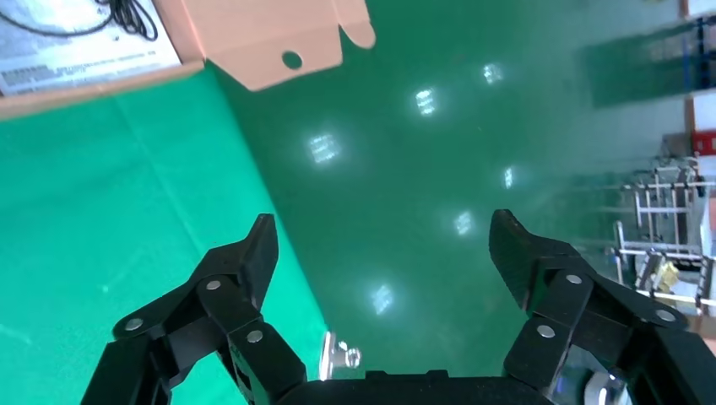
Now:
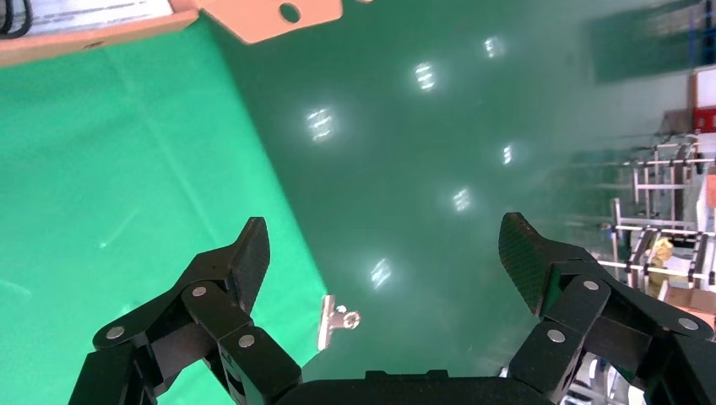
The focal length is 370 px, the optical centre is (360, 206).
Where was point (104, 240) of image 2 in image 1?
[106, 284]
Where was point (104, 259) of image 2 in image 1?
[106, 304]
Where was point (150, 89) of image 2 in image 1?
[156, 135]
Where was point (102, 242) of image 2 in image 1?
[105, 286]
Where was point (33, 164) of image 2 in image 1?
[40, 213]
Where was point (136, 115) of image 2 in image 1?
[142, 160]
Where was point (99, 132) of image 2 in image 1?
[105, 179]
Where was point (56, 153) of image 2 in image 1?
[64, 200]
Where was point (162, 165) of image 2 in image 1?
[166, 208]
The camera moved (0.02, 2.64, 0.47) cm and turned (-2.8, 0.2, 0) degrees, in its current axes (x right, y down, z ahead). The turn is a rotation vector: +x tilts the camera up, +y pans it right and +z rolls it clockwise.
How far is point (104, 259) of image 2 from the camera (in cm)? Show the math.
Match in image 1: (106, 304)
Lens distortion: small
With the camera's turn undone = (106, 304) rotated by (2.8, -0.2, 0) degrees = (107, 285)
Parallax in y = 285 - 259 = 26 px
Pixels from centre = 285 - 206 = 79 px
Depth = (focal length × move down - pixels from centre × move ahead) / parallax = (370 × 2.64 - 79 × 0.47) / 26 = (976.8 - 37.13) / 26 = 939.67 / 26 = 36.1 cm
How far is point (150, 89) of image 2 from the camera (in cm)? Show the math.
Match in image 1: (156, 135)
Lens distortion: small
With the camera's turn undone = (156, 135) rotated by (2.8, -0.2, 0) degrees = (152, 116)
Parallax in y = 116 - 89 = 27 px
Pixels from centre = 116 - 206 = -90 px
Depth = (focal length × move down - pixels from centre × move ahead) / parallax = (370 × 2.64 - (-90) × 0.47) / 27 = (976.8 - (-42.3)) / 27 = 1019.1 / 27 = 37.7 cm
